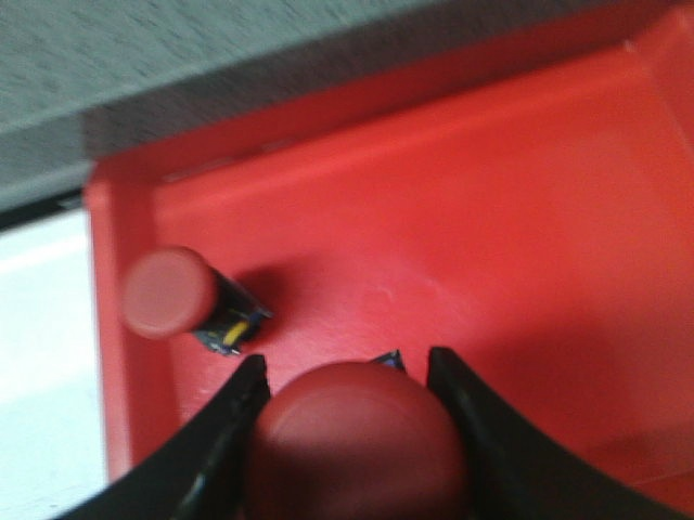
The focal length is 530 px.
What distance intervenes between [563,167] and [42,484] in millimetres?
303

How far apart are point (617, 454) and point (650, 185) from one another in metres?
0.127

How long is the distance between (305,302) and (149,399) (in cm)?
8.6

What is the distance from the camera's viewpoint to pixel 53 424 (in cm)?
27.6

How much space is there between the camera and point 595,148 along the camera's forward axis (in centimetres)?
27.2

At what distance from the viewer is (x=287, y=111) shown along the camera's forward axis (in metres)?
0.269

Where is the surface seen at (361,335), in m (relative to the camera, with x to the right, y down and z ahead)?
(0.009, 0.043, 0.261)

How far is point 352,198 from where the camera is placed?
0.944ft

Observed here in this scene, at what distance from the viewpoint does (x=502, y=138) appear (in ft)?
0.928

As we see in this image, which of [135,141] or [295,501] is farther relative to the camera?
[135,141]

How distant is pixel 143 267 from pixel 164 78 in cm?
7.8

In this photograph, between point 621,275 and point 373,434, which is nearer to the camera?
point 373,434

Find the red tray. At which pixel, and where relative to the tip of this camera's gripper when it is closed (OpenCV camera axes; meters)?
[521, 207], offset (0.086, -0.052, 0.153)

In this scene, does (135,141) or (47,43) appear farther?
(135,141)

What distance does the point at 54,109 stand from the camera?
22.4 centimetres

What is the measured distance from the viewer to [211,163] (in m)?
0.301

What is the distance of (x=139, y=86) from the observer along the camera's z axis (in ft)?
0.729

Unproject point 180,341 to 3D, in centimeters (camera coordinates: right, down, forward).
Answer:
(-8.5, 4.9, 27.8)
